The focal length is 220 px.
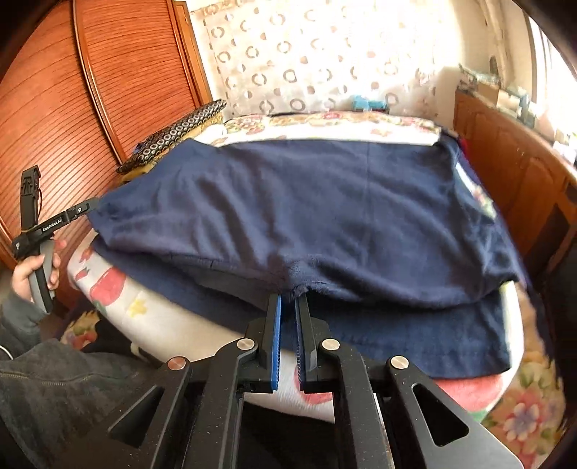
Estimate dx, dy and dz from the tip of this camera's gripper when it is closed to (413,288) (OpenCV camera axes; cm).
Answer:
(10.5, -0.2, 4.2)

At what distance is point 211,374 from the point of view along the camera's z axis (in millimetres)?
61

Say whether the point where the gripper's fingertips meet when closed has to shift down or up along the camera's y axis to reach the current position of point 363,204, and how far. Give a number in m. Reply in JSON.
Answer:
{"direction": "up", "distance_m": 0.085}

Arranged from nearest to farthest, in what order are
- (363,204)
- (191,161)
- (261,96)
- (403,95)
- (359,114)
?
(363,204), (191,161), (359,114), (403,95), (261,96)

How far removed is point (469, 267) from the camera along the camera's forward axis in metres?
0.17

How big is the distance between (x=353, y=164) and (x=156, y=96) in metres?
1.18

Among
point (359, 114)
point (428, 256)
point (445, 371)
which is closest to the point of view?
point (445, 371)

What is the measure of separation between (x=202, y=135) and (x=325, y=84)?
1.78 m

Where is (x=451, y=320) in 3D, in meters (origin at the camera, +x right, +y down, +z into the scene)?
(0.141, 0.063, 0.151)

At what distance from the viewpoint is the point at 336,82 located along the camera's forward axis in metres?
1.60

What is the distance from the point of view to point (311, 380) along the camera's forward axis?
0.218ft

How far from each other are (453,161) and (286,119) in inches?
52.06

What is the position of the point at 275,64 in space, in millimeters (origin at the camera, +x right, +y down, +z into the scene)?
(-123, -1698, 1581)

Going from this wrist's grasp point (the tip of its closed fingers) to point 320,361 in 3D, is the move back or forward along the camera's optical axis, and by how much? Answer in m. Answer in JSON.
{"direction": "back", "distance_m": 0.055}

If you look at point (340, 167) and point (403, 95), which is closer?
point (340, 167)

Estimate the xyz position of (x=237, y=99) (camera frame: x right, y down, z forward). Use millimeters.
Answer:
(-527, -1536, 1946)

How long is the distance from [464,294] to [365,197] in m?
0.15

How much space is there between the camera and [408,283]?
0.18 meters

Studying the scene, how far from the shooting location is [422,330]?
0.15 m

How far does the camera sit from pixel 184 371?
0.206 feet

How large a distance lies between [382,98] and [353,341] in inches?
85.04

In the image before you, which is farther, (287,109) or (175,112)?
(287,109)

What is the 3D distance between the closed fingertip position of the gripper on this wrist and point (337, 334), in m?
0.06

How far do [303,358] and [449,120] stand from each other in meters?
2.41

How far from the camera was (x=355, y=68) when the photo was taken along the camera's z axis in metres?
1.46

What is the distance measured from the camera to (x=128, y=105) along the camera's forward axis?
70.4 cm

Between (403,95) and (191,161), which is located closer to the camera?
(191,161)
